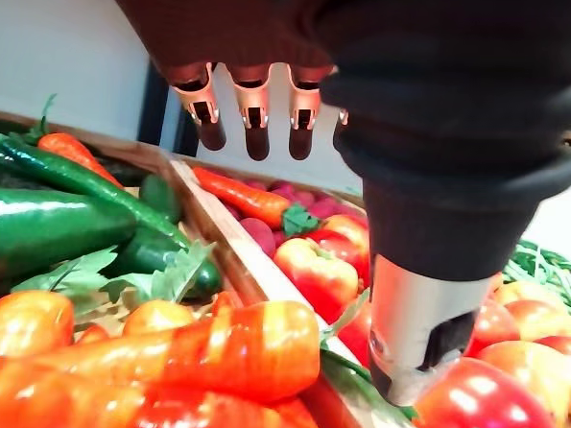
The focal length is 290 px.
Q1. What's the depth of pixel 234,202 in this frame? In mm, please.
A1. 377mm.

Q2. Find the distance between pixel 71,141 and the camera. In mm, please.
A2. 375mm.

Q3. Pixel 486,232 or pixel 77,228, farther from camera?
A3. Pixel 77,228.

